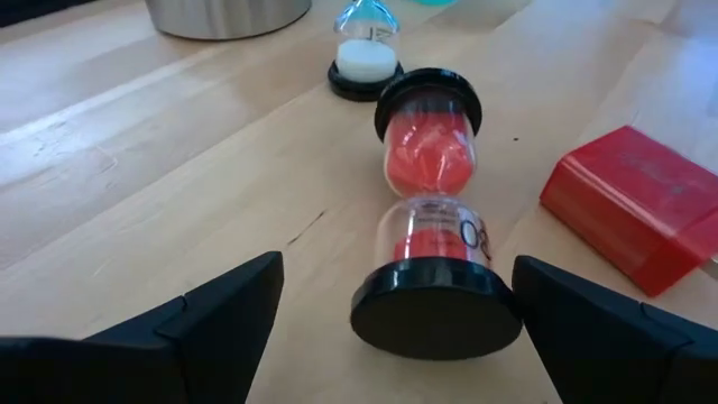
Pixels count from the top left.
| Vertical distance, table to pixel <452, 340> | 0.018 m. |
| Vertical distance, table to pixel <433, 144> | 0.032 m. |
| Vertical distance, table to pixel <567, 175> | 0.021 m. |
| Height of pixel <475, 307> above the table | 0.036 m. |
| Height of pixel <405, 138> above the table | 0.030 m. |
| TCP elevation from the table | 0.025 m. |
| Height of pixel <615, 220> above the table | 0.018 m. |
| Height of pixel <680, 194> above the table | 0.027 m. |
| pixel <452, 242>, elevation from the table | 0.038 m. |
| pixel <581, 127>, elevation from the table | 0.000 m. |
